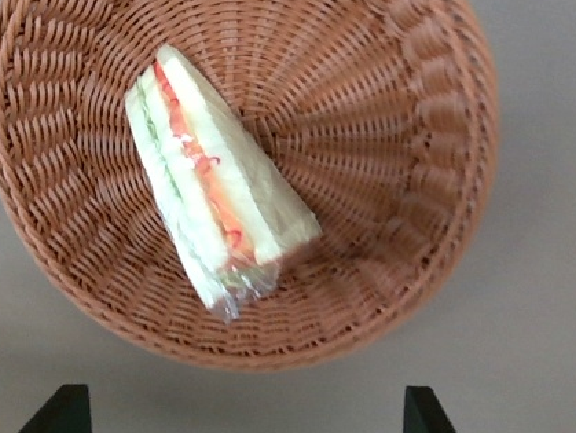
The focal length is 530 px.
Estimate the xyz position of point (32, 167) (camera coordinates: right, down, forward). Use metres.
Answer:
(-0.158, -0.031, 0.329)

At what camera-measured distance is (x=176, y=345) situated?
35.2 cm

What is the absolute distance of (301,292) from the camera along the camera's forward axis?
0.376 meters

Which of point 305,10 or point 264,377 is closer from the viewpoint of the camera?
point 305,10

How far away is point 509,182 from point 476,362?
5.68 inches

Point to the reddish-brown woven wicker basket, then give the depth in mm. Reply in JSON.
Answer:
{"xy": [425, 66], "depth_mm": 309}

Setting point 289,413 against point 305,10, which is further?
point 289,413

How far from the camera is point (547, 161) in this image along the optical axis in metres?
0.352

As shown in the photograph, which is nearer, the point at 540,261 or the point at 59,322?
the point at 540,261

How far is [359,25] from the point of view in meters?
0.317

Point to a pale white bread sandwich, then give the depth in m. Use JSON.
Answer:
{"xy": [216, 195], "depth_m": 0.264}

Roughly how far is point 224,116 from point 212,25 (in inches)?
2.58

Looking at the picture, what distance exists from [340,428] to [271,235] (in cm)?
25.2

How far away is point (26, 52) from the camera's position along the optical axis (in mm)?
300

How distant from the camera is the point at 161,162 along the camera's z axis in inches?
11.42

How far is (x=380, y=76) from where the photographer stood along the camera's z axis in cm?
32.5

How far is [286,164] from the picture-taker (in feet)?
1.132

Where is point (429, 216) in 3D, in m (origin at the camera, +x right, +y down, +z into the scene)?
(0.087, 0.000, 0.329)

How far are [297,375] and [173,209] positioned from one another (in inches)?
8.10
